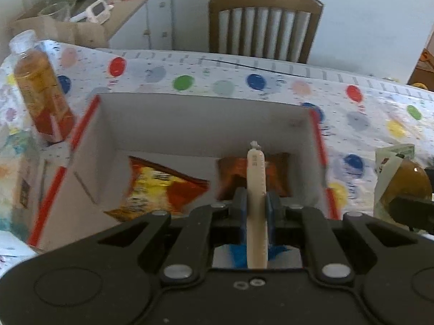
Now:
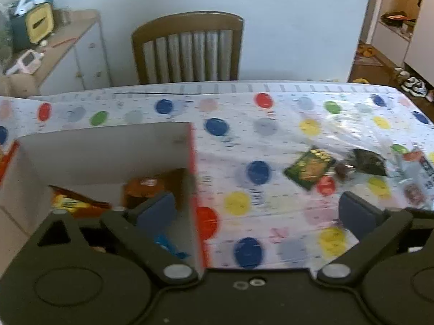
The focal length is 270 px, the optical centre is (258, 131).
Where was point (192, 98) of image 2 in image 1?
[284, 78]
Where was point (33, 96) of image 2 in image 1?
[101, 47]
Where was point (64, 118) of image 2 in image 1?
[141, 76]
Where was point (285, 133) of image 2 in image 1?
[375, 130]
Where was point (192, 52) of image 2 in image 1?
[266, 28]
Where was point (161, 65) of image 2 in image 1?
[233, 36]
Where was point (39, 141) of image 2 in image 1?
[128, 101]
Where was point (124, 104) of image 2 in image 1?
[212, 72]
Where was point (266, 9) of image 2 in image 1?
out of view
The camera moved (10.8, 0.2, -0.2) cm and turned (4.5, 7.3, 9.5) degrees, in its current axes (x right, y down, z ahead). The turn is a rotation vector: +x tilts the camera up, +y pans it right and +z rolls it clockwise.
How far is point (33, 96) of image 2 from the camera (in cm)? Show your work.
In image 1: (101, 47)
Lens distortion: too large to triangulate
Estimated depth ~ 50.7 cm
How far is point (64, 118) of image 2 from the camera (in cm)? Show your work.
In image 1: (141, 76)
Lens distortion: too large to triangulate
Estimated depth ~ 46.5 cm
